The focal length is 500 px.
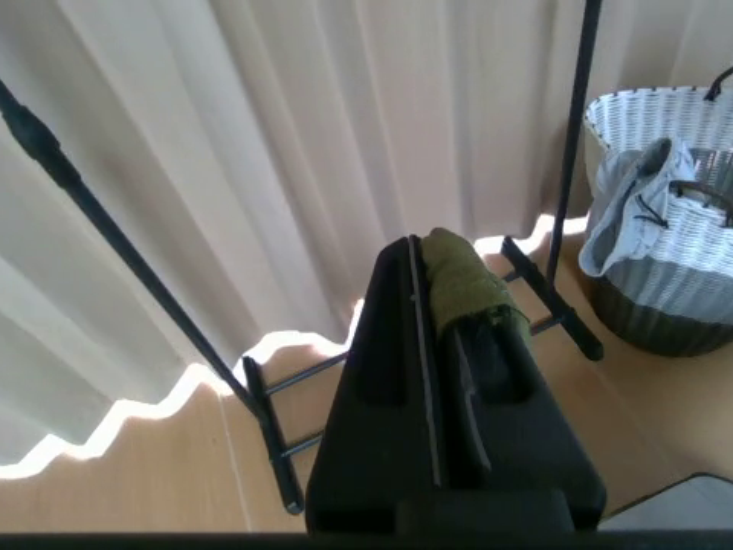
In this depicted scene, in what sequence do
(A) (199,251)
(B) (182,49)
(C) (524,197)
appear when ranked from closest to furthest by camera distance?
(B) (182,49)
(A) (199,251)
(C) (524,197)

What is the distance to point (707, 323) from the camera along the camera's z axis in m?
0.947

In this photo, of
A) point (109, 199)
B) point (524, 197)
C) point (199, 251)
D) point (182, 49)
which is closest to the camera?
point (182, 49)

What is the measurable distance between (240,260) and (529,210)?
713 mm

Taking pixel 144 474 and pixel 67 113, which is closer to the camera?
pixel 67 113

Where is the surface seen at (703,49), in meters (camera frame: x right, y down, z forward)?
(0.743, -0.498, 1.066)

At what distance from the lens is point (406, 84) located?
852 millimetres

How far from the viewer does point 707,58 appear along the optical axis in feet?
3.583

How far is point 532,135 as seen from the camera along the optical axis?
106.0cm

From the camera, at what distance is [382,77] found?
0.835 meters

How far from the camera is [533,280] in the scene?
124.1cm

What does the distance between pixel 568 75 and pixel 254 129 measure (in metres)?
0.645

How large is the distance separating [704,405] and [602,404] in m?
0.204

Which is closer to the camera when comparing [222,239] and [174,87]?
[174,87]

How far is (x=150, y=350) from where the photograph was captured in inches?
43.62

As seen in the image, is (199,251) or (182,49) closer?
(182,49)

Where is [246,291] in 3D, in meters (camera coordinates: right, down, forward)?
(-0.267, 0.034, 1.124)

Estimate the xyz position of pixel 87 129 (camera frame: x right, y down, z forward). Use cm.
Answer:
(-39.2, -20.6, 71.4)

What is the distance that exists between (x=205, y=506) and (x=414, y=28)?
103.0 cm

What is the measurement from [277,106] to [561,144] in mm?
658

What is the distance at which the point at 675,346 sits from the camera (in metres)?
1.047

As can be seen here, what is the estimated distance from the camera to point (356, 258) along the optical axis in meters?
1.127

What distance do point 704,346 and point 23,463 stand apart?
157.4 centimetres
